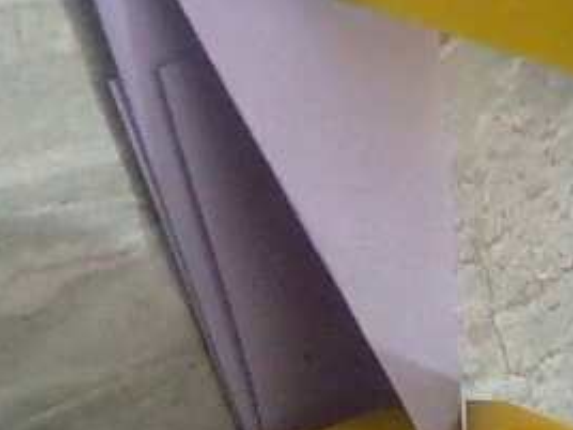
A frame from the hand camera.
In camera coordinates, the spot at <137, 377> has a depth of 7.9 centimetres.
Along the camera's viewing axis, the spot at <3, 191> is 6.9 centimetres out.
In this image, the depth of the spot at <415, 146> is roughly 9.2 centimetres.
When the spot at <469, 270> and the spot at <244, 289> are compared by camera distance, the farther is the spot at <469, 270>.
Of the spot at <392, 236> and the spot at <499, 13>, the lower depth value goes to the spot at <499, 13>.
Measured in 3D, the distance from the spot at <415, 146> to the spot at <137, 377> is 3.7 centimetres.
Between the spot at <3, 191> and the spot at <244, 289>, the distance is 2.4 centimetres.
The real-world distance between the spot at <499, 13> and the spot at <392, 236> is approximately 3.4 centimetres.
